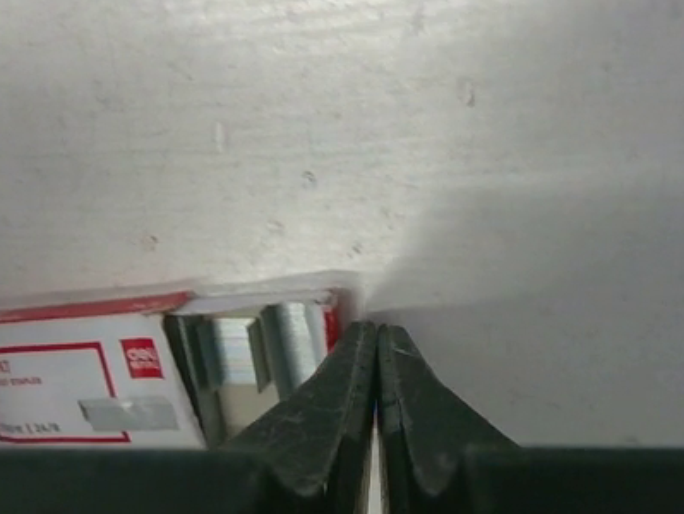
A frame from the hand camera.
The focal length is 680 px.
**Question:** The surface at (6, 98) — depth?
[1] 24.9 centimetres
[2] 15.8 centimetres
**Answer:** [2] 15.8 centimetres

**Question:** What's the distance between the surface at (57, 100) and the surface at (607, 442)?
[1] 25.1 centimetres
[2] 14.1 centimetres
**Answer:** [2] 14.1 centimetres

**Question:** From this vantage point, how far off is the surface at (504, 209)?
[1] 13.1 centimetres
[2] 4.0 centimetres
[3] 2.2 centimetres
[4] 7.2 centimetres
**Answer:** [1] 13.1 centimetres

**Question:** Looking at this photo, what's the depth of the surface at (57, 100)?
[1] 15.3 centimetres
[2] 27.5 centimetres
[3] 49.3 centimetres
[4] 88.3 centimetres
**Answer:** [1] 15.3 centimetres

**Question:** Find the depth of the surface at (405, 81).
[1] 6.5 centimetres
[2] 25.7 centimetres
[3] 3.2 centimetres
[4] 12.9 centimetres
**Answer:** [4] 12.9 centimetres

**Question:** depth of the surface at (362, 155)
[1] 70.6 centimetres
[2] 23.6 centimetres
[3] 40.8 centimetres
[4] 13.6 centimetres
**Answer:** [4] 13.6 centimetres

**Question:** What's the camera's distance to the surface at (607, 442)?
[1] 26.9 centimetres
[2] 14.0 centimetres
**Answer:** [2] 14.0 centimetres

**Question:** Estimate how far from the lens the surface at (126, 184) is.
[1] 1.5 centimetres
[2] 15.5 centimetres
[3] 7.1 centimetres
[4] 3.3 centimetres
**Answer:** [2] 15.5 centimetres

